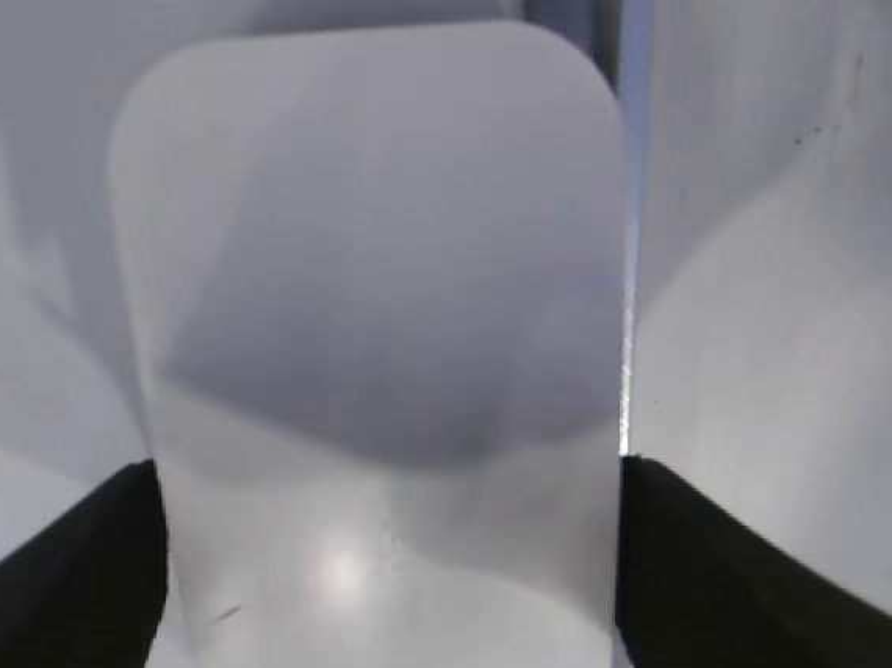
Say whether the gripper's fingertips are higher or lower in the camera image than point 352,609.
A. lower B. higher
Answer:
B. higher
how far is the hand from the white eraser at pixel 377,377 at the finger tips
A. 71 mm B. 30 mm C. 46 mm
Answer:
B. 30 mm
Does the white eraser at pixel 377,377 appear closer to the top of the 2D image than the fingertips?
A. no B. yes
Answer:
B. yes
